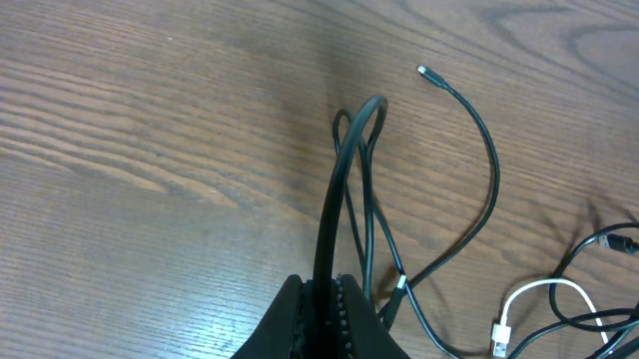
[INFO] closer to viewer pixel (282, 186) vs pixel (589, 117): Pixel (282, 186).
[INFO] closer to viewer pixel (133, 283) vs pixel (443, 153): Pixel (133, 283).
[INFO] closer to viewer pixel (46, 85) vs pixel (593, 22): Pixel (46, 85).
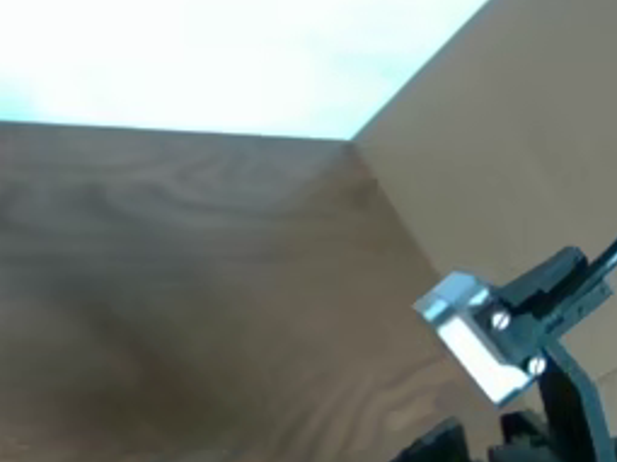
[INFO] closer to viewer pixel (78, 233) vs pixel (543, 354): Pixel (543, 354).
[INFO] closer to viewer pixel (240, 66) vs pixel (284, 446): Pixel (284, 446).
